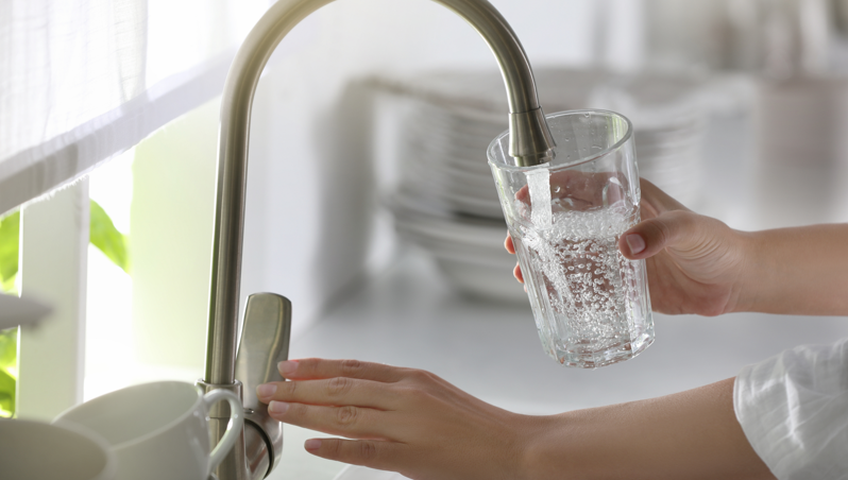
Q: Estimate the distance between the camera and the clear glass tumbler seen at (579, 238).
(A) 68 cm
(B) 130 cm
A: (A) 68 cm
Q: The faucet handle lever seen at (264, 370) is it farther from camera than the spot at (637, 384)?
(A) No
(B) Yes
A: (A) No
Q: Depth to the spot at (550, 210), please.
(A) 67 cm
(B) 359 cm
(C) 118 cm
(D) 205 cm
A: (A) 67 cm
Q: Estimate how far the clear glass tumbler seen at (579, 238) lies from the spot at (60, 275) in the physical scene.
(A) 67 cm
(B) 32 cm
(C) 140 cm
A: (B) 32 cm
